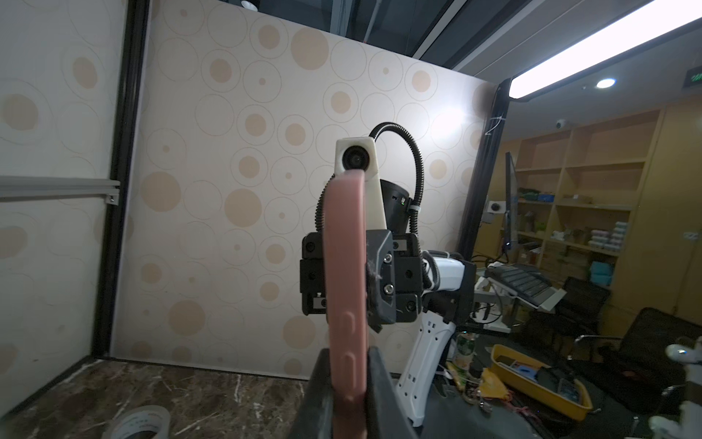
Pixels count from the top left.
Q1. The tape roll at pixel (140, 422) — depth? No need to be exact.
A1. about 49 cm

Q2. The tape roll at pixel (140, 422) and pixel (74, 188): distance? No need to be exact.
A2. about 48 cm

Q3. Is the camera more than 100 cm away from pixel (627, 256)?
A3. yes

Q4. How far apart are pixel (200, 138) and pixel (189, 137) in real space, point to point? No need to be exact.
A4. about 3 cm

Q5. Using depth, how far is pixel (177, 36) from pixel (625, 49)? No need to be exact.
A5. about 100 cm

